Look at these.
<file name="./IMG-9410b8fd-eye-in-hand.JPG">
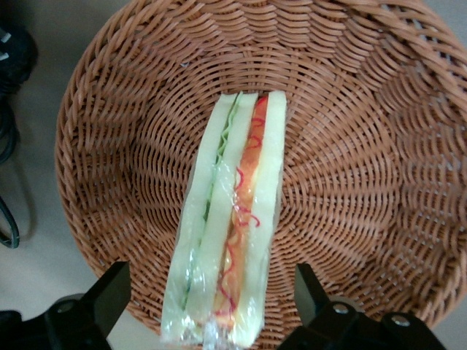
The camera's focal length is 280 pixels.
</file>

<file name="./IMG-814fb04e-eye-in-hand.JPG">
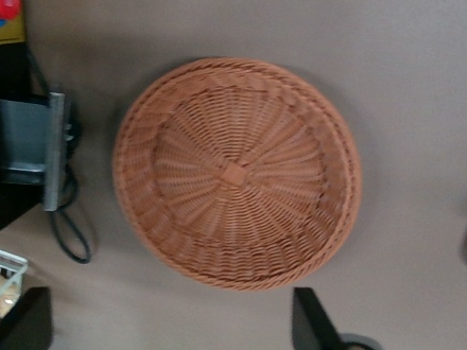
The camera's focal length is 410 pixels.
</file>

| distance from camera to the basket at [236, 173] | 52.0cm |
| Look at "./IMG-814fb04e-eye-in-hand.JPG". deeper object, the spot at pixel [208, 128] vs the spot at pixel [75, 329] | The spot at pixel [75, 329] |
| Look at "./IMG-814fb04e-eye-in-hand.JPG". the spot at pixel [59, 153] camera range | 47.9cm |
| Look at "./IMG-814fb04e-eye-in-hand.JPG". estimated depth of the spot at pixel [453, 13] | 42.8cm |
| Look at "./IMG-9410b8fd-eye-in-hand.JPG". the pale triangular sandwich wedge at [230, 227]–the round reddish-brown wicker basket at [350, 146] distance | 11.0cm |
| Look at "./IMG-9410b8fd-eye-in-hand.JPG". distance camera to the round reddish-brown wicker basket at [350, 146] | 19.9cm |
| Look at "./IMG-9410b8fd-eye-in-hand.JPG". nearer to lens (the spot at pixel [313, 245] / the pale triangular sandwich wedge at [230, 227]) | The pale triangular sandwich wedge at [230, 227] |
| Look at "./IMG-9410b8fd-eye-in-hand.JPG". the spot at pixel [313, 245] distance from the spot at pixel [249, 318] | 11.5cm |
